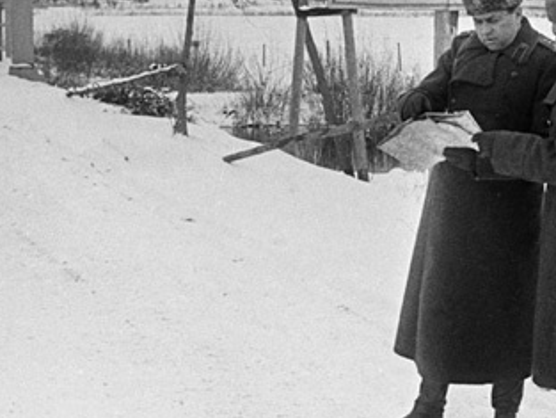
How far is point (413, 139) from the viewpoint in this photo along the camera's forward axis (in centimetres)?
410

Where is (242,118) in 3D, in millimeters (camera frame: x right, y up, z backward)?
(-469, 1210, -16817)

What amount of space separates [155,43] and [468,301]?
22735mm

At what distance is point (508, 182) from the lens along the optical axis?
13.8ft

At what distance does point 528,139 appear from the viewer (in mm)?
3874

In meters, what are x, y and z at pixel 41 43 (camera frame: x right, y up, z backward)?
(-4.64, 3.27, -25.12)

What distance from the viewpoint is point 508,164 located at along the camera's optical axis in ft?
12.8

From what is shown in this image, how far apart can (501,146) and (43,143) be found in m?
7.41

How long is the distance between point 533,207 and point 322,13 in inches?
263

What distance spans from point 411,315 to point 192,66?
15.8 meters

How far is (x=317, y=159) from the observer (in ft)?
45.1

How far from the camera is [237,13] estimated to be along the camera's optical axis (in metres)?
43.3

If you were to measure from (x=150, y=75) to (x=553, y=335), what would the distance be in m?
11.4

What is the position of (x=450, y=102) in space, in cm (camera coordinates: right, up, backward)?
(60, 37, -437)

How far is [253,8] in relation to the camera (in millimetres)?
45894

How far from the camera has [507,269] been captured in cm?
425

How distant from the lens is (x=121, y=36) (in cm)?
2842
